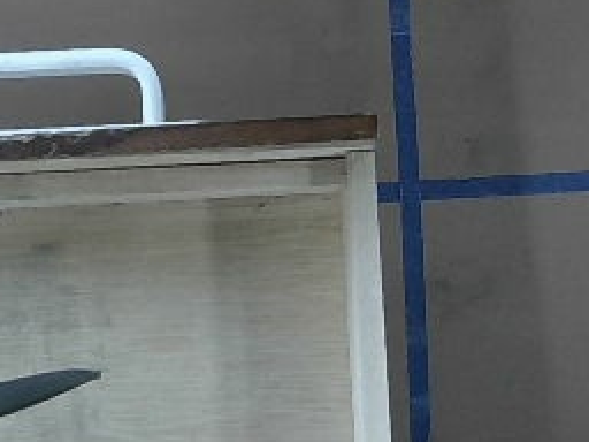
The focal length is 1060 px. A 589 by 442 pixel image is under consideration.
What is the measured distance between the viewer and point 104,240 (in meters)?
0.419

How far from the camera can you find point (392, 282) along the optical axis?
52.9cm

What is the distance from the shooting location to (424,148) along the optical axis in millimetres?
522

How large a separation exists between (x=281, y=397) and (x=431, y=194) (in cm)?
15.2

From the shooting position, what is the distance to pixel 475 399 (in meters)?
0.535

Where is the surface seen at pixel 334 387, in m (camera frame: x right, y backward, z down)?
(0.015, -0.419, 0.064)

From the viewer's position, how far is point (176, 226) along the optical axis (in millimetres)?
420

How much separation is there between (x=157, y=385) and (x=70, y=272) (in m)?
0.056

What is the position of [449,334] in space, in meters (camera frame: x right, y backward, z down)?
(0.076, -0.532, 0.055)

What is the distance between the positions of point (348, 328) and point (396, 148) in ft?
0.444

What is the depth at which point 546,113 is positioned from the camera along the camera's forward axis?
0.521m

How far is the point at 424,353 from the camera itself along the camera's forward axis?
532 mm

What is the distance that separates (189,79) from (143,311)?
0.145 meters

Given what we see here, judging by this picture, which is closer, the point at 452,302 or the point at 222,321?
the point at 222,321

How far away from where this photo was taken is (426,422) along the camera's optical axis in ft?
1.758

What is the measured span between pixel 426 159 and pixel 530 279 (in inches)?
3.03

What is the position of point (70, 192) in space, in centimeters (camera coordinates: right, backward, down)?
(-8.3, -38.8, -1.1)

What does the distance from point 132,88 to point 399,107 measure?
0.131 m

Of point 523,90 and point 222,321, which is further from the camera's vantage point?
point 523,90

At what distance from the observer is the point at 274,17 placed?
1.689ft
